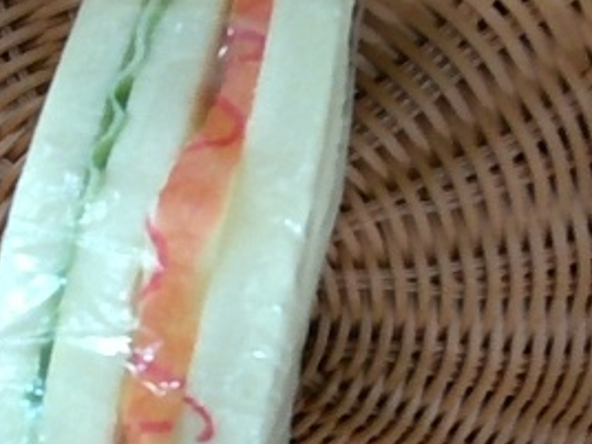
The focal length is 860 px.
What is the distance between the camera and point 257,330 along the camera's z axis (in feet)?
0.417

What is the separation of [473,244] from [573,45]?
0.154 ft

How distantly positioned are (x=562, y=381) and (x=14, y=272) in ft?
0.463

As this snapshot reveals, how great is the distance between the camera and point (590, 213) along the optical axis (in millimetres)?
199

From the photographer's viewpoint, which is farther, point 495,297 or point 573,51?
point 495,297

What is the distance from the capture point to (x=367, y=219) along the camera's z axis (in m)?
0.202

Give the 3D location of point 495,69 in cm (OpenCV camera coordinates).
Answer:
(4.0, -3.1, 18.6)

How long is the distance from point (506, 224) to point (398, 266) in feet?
0.084

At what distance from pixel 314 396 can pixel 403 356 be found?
0.082 feet

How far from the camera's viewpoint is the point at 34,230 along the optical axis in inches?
5.09

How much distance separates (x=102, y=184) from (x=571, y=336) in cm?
12.7

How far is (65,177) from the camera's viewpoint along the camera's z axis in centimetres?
13.2

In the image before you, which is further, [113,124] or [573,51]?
[573,51]

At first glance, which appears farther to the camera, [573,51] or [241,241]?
[573,51]

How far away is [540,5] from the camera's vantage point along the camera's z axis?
182 millimetres

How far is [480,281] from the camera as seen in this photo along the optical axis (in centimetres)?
20.8

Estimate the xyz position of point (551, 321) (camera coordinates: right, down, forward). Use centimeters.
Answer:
(5.8, 2.4, 20.8)

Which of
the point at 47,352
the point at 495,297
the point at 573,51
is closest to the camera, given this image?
the point at 47,352

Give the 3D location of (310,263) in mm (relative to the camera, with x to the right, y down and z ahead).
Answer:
(2, 7, 134)

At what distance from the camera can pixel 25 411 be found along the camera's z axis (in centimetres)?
12.1

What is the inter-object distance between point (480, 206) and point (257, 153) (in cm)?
8.1

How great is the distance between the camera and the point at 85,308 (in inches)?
4.90

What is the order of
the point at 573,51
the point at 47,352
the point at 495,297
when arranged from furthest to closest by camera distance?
the point at 495,297
the point at 573,51
the point at 47,352
